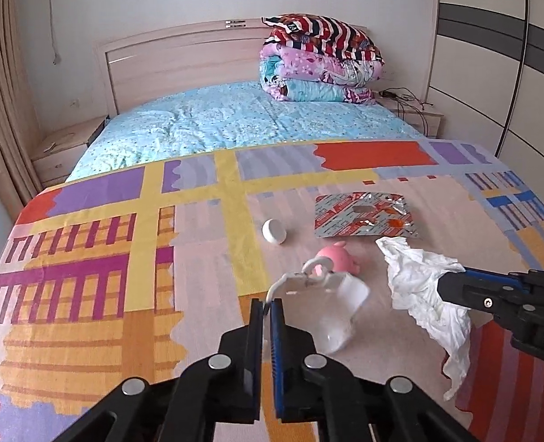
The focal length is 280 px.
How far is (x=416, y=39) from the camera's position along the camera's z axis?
159.2 cm

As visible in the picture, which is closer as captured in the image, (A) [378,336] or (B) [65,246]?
(A) [378,336]

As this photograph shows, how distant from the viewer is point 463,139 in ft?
5.423

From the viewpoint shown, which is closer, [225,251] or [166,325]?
[166,325]

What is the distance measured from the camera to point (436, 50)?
5.321ft

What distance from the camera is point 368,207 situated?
240 millimetres

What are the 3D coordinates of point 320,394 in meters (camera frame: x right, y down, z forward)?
(0.014, 0.049, 0.066)

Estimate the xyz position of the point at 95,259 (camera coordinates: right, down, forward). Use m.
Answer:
(-0.160, 0.033, 0.212)

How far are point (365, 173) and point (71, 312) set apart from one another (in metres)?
0.332

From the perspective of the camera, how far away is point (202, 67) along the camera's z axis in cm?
152.2

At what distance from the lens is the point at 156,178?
30.0 centimetres

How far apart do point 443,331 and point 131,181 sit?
1.110 ft

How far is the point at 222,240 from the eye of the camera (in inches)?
9.11

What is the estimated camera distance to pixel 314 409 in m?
0.061

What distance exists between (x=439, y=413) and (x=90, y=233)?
0.297 metres

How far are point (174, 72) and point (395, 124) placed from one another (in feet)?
4.410

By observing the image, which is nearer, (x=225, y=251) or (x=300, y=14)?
(x=225, y=251)

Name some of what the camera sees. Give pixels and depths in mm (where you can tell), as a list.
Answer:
- patterned bedspread (86,292): 186 mm
- tissue (421,283): 156 mm
- white plastic holder (331,308): 147 mm
- pink toy (336,258)
- white round cap (274,230): 226 mm
- torn foil blister pack (365,216): 233 mm
